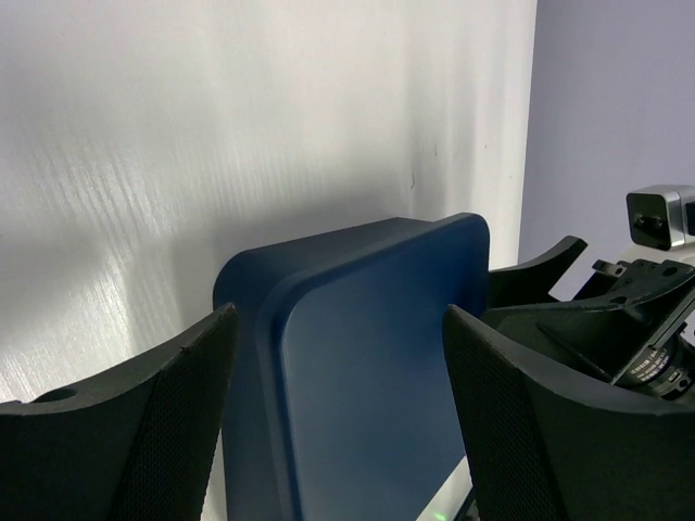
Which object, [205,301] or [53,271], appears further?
[205,301]

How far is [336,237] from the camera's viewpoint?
24.9cm

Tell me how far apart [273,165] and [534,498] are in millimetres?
183

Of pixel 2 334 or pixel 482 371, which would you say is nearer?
pixel 482 371

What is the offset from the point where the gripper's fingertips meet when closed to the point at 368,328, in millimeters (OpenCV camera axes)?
(13, 12, 48)

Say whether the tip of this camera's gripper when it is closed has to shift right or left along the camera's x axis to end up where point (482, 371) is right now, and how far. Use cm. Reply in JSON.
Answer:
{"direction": "right", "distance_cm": 3.8}

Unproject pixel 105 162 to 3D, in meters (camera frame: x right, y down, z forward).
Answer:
(-0.089, -0.037, 0.155)

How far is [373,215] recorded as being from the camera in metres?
0.30

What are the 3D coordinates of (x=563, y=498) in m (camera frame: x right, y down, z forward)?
(0.036, 0.040, 0.071)

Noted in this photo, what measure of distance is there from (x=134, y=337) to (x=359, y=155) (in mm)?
171

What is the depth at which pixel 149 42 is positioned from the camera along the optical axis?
0.523 ft

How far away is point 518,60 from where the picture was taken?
478 mm

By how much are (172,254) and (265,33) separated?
0.11 meters

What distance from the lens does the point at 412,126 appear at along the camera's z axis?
320 millimetres

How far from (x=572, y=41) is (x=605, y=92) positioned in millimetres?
81

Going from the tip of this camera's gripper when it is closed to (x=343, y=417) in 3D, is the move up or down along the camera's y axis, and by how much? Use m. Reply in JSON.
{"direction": "down", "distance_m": 0.053}

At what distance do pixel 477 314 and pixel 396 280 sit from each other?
10.4 cm

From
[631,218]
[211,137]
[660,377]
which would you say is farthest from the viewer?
[631,218]

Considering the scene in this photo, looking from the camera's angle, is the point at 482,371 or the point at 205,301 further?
the point at 205,301

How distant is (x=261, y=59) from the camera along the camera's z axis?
7.93 inches

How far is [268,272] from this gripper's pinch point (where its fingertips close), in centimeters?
5.1

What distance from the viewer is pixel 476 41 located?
382 mm

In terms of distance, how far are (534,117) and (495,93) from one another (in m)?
0.22

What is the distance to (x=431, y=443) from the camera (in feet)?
0.88

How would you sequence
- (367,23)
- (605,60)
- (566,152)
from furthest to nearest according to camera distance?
(566,152) > (605,60) > (367,23)

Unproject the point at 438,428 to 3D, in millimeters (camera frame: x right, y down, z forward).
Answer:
(57, 106, 271)

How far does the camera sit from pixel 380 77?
10.95 inches
